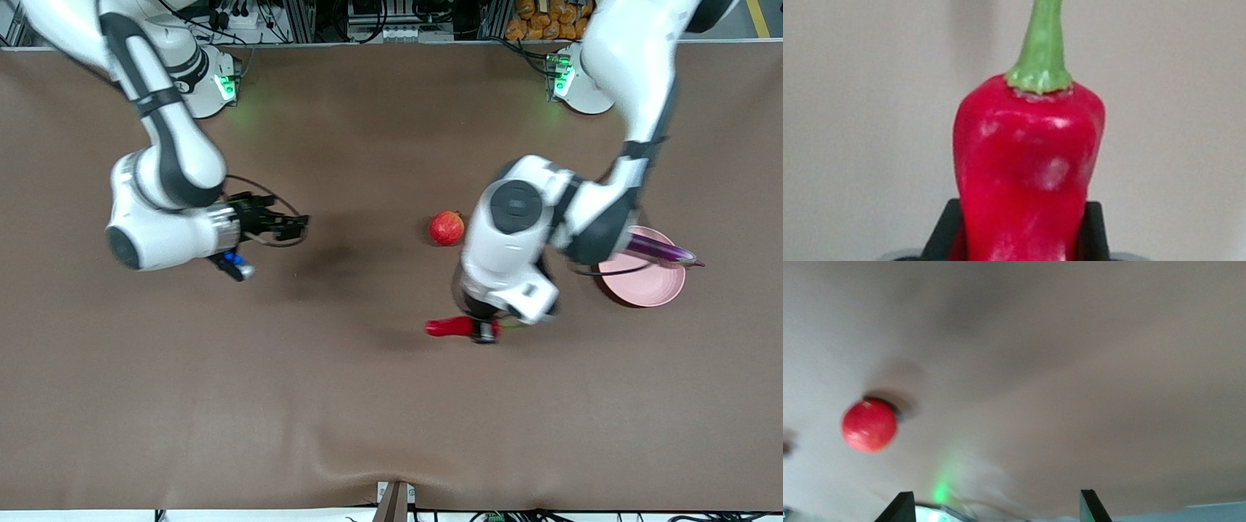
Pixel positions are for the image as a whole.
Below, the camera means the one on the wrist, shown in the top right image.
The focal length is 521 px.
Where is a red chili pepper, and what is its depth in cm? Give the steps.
Pixel: (1024, 224)
Edges: (953, 140), (1100, 140)
Apparent size = 1100 − 953 = 147 px
Actual size ≈ 4.0 cm
Distance = focal length × actual size ÷ apparent size = 521 × 4.0 ÷ 147 = 14.2 cm
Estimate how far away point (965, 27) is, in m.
0.35
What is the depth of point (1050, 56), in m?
0.14
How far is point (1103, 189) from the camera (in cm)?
38.7
